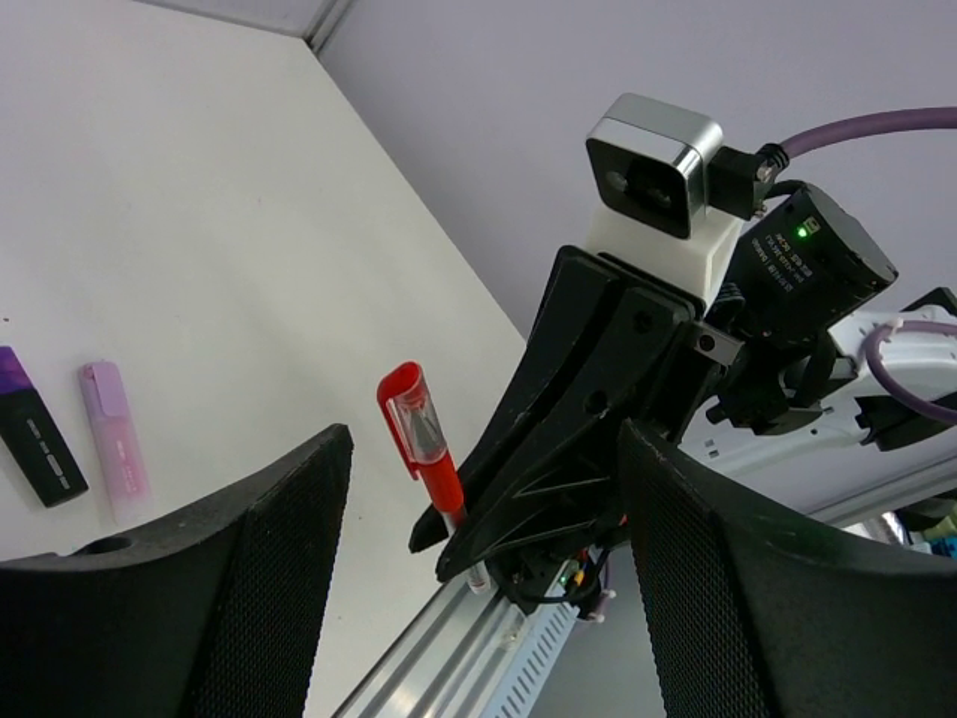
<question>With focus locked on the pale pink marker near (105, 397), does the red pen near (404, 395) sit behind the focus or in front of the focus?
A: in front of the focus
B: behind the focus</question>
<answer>A</answer>
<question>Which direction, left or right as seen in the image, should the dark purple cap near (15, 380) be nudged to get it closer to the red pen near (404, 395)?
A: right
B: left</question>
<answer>A</answer>
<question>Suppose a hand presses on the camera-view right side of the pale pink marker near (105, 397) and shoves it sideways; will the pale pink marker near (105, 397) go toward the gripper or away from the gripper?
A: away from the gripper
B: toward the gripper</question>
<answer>A</answer>
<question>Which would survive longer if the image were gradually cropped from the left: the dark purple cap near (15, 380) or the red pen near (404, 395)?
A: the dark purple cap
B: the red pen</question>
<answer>B</answer>
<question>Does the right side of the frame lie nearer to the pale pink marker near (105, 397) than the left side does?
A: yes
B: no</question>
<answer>B</answer>
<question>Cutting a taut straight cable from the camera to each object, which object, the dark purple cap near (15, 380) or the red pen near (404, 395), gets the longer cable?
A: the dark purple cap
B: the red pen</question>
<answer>A</answer>
